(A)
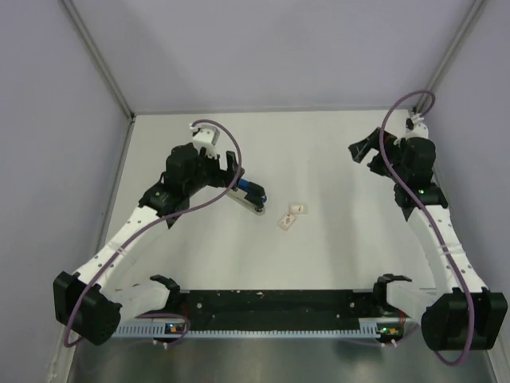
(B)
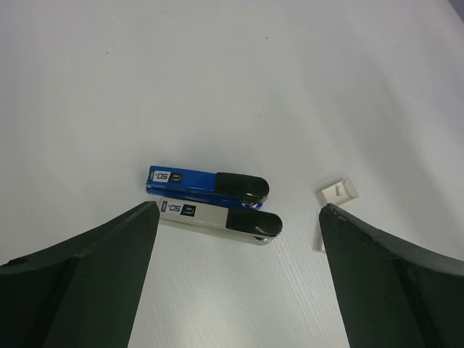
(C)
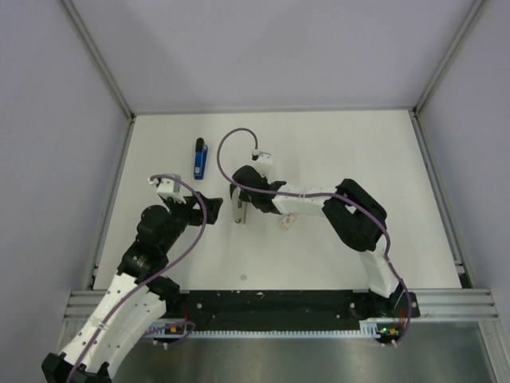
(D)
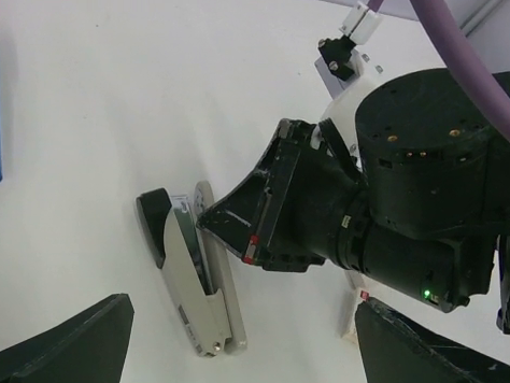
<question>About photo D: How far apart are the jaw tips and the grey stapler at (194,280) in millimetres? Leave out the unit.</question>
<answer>190</answer>
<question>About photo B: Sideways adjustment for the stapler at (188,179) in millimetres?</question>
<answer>left by 58</answer>
